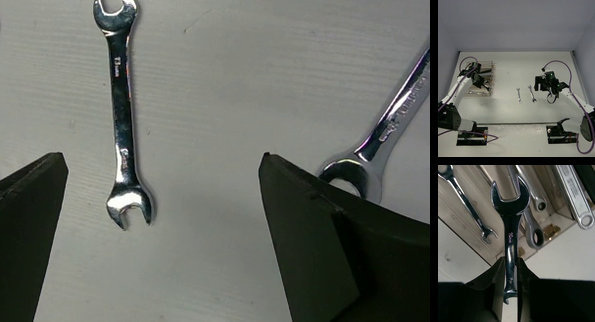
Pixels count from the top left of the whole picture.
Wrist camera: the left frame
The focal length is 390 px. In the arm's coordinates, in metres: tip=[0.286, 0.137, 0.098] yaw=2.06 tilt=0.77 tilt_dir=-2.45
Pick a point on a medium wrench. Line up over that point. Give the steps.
Medium wrench: pixel (121, 105)
Going straight down, the gripper lands at: (191, 125)
Gap right in the image ≈ -0.046 m
Gap up in the image ≈ 0.012 m
Image right, in the arm's axes = (cos(yaw), sin(yaw)) = (cos(2.06), sin(2.06)) = (-0.470, 0.883)
Image up, in the arm's axes = (-sin(yaw), cos(yaw)) = (-0.883, -0.470)
Move = gap right × image right + gap up × image up = -0.046 × (-0.470, 0.883) + 0.012 × (-0.883, -0.470) = (0.011, -0.046) m
Target = tip + move = (0.286, 0.137) + (0.011, -0.046) = (0.297, 0.091) m
Distance to move = √(0.011² + (-0.046)²) = 0.047 m
Already lined up (within 0.02 m)? 0.047 ≥ 0.02, so no
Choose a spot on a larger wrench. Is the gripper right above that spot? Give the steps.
Larger wrench: pixel (418, 90)
Going straight down, the gripper lands at: (191, 125)
Gap right in the image ≈ 0.126 m
Gap up in the image ≈ 0.022 m
Image right, in the arm's axes = (cos(yaw), sin(yaw)) = (cos(2.06), sin(2.06)) = (-0.470, 0.883)
Image up, in the arm's axes = (-sin(yaw), cos(yaw)) = (-0.883, -0.470)
Move = gap right × image right + gap up × image up = 0.126 × (-0.470, 0.883) + 0.022 × (-0.883, -0.470) = (-0.079, 0.101) m
Target = tip + move = (0.286, 0.137) + (-0.079, 0.101) = (0.207, 0.238) m
Distance to move = √((-0.079)² + 0.101²) = 0.128 m
Lined up (within 0.02 m)? 0.128 ≥ 0.02, so no
